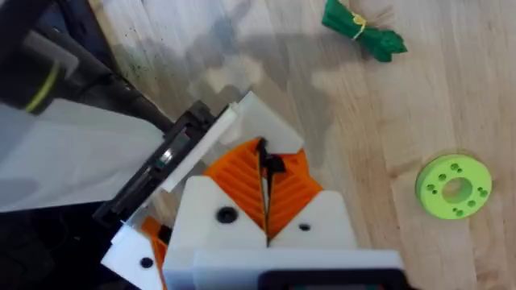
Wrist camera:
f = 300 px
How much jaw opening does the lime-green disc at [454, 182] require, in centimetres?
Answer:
9.1
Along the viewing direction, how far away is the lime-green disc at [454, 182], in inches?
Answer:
15.6
